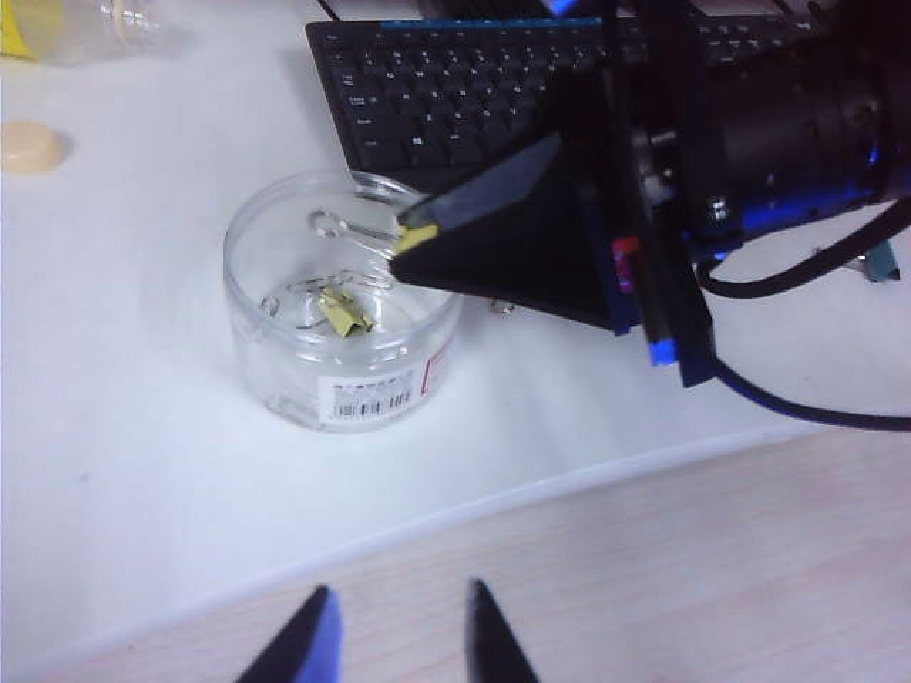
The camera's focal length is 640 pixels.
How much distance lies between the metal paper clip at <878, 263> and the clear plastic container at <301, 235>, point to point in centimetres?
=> roughly 35.4 cm
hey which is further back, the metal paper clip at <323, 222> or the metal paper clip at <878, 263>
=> the metal paper clip at <878, 263>
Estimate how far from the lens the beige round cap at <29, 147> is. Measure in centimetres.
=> roughly 34.4 cm
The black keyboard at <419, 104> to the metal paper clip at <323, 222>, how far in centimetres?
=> roughly 13.1 cm
